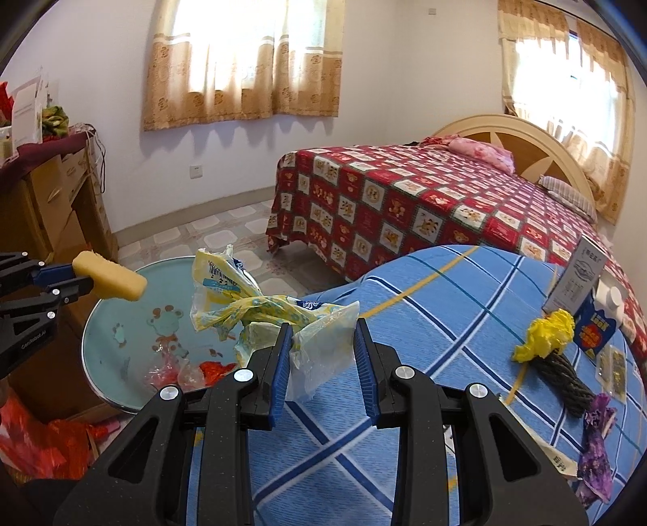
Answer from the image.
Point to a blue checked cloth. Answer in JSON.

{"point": [445, 307]}

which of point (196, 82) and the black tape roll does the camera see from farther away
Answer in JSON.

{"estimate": null}

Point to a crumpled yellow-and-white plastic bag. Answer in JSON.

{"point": [259, 307]}

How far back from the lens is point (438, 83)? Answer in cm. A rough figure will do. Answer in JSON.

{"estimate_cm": 189}

